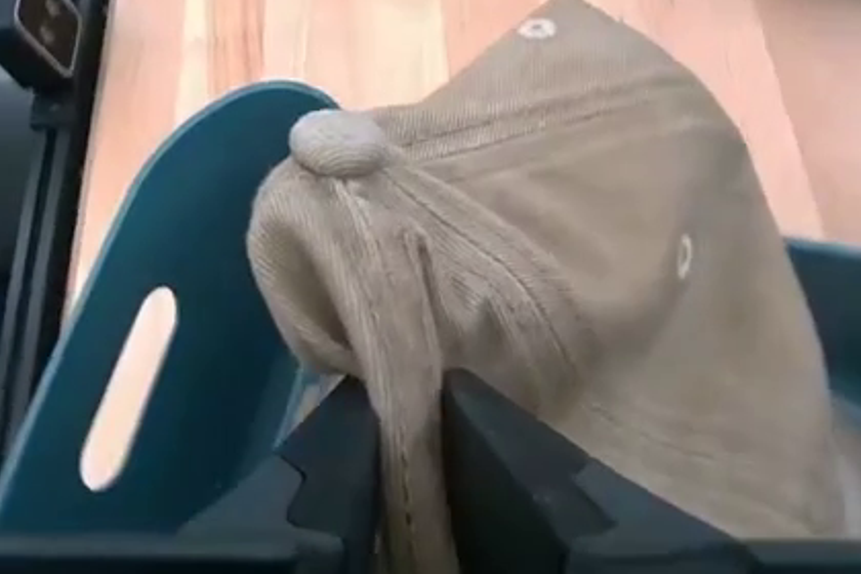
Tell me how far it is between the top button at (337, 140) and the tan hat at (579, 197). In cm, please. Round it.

distance from the top button at (337, 140) to the tan hat at (579, 197) is roughly 4 centimetres

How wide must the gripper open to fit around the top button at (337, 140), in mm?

To grasp the top button at (337, 140), the gripper must open about 15 millimetres.

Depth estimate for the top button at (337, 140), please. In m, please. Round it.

The estimated depth of the top button at (337, 140) from the camera is 0.10 metres.

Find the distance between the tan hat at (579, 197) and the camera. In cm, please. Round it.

Measured from the camera, the tan hat at (579, 197) is 11 centimetres away.

